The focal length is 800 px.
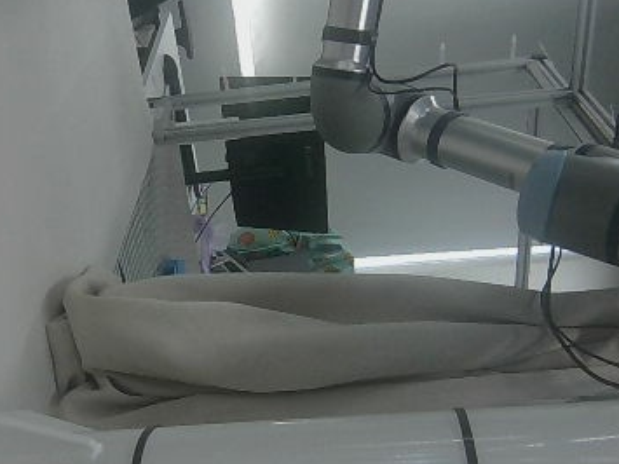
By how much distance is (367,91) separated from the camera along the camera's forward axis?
1.28 meters

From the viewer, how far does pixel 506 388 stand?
103.6cm

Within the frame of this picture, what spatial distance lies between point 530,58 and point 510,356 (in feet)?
3.81

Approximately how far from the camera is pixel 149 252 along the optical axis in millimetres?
1655

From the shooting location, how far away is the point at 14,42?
0.98 meters

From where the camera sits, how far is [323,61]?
1285 millimetres

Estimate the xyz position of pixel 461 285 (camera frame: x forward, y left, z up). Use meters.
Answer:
(1.112, -0.203, -0.072)

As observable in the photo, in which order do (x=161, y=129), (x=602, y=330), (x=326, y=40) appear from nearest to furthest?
(x=602, y=330) → (x=326, y=40) → (x=161, y=129)

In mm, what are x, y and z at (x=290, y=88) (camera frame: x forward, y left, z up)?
(2058, 50, 364)

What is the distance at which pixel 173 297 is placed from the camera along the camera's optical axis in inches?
41.60

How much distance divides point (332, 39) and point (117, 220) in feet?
1.59

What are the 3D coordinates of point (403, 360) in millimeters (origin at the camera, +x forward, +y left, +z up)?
(1035, -119, -163)

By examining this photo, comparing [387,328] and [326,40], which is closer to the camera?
[387,328]

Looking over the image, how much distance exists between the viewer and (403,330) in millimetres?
1050

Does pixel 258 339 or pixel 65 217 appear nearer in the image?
pixel 258 339

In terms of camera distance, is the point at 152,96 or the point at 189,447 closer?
the point at 189,447

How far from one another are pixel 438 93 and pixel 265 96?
745mm

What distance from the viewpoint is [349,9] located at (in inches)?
49.06

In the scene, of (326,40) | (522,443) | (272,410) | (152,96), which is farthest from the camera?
(152,96)

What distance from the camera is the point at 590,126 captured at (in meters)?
1.64

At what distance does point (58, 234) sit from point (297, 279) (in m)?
0.33

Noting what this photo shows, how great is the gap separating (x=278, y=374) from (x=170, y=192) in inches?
40.44

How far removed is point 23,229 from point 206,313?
0.25 metres
